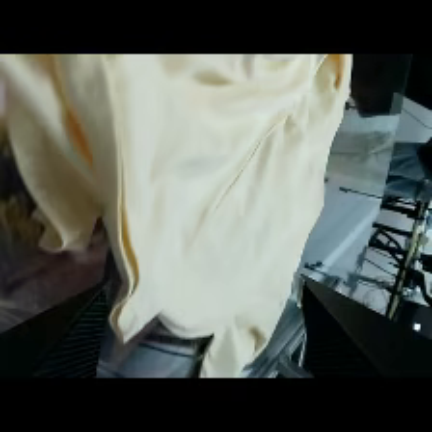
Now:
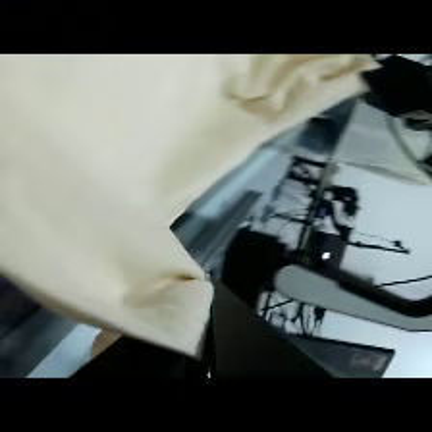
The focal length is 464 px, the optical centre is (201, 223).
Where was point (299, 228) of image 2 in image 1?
[387, 296]
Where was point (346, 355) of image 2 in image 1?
out of view
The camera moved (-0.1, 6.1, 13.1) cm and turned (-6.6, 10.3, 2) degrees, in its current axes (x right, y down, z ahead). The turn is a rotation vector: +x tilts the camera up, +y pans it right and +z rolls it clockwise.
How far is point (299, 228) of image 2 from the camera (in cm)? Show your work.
Match in image 1: (387, 296)
Lens distortion: small
Corrected for the turn = (387, 296) rotated by (6.6, -10.3, -2) degrees = (296, 235)
Disparity in y = 235 − 228 = 7 px, too small to triangulate
Depth ≈ 295.3 cm
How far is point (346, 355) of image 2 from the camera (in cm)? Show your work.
Match in image 1: out of view, so can't triangulate
Depth ≈ 141.3 cm
